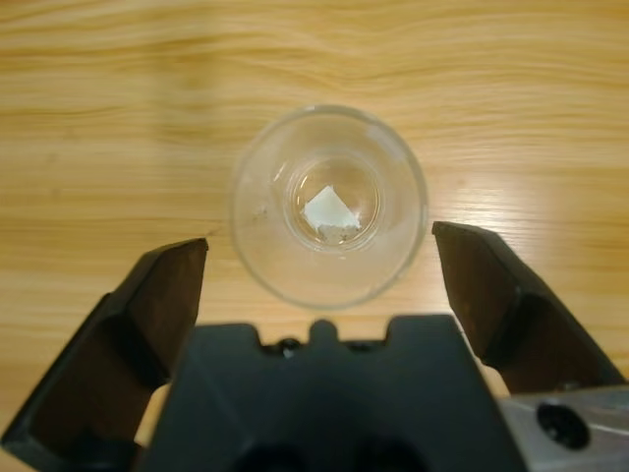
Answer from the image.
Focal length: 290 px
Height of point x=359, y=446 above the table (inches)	6
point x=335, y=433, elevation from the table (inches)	6
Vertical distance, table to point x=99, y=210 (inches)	0
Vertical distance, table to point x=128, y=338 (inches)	5
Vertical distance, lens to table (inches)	7
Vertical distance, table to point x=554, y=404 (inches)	6
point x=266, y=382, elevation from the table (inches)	6
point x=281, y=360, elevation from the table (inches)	6
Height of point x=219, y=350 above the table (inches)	6
